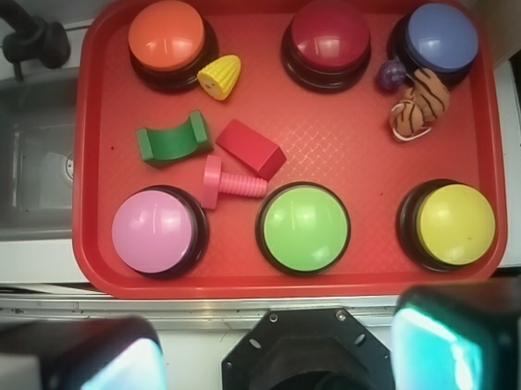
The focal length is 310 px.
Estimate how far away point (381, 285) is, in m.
0.28
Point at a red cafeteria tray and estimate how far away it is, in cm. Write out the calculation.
Position in the image: (336, 140)
Edges: (76, 149), (501, 149)
Size in pixels = 501 − 76 = 425 px
Physical size ≈ 41.3 cm
Distance = focal length × physical size / size in pixels = 310 × 41.3 / 425 = 30.1 cm
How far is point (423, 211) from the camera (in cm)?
26.3
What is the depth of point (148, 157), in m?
0.26
